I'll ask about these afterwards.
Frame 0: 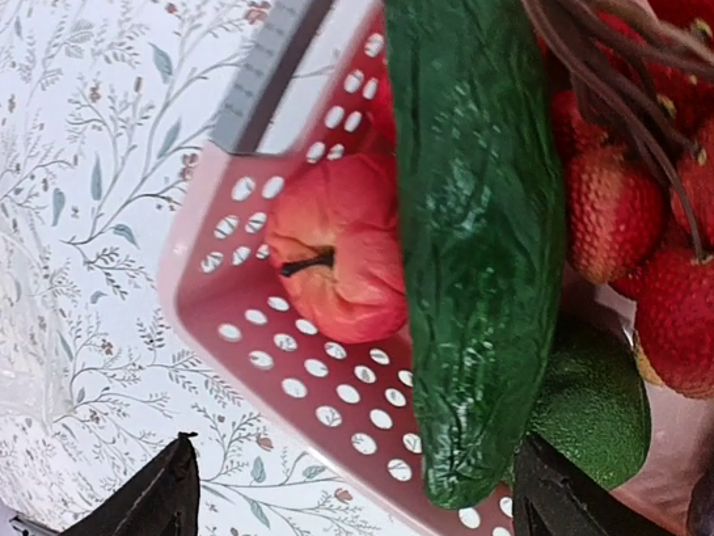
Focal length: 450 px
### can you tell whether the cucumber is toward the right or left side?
right

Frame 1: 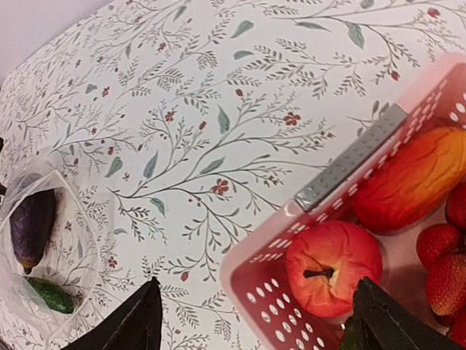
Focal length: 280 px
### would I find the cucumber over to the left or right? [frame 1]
left

